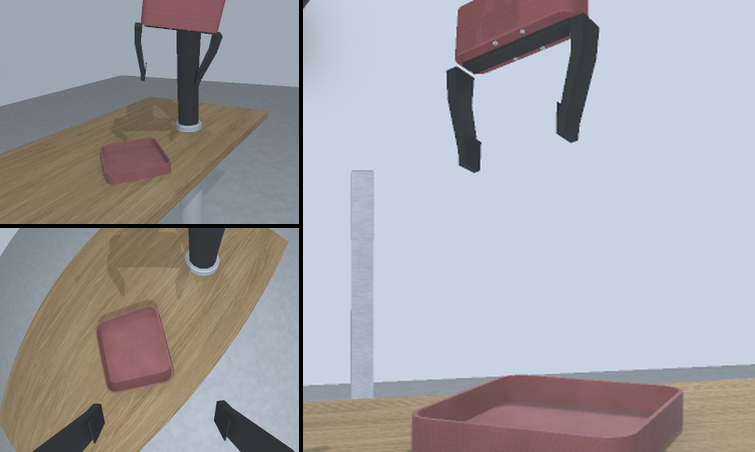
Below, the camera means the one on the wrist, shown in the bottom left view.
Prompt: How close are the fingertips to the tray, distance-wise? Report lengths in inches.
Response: 10.3

